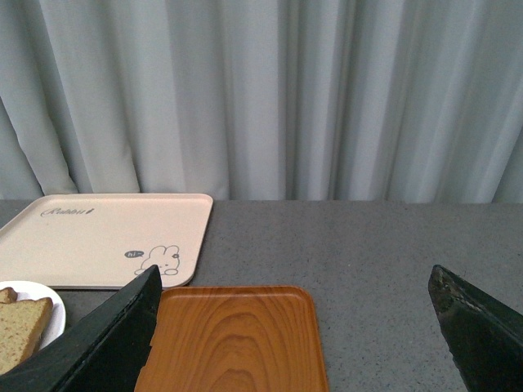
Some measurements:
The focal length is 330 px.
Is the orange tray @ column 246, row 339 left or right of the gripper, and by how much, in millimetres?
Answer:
28 millimetres to the left
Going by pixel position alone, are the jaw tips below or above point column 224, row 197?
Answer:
below
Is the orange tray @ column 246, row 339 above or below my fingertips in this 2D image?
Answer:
below
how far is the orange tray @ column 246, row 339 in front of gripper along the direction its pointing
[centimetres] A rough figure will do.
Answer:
~19 centimetres
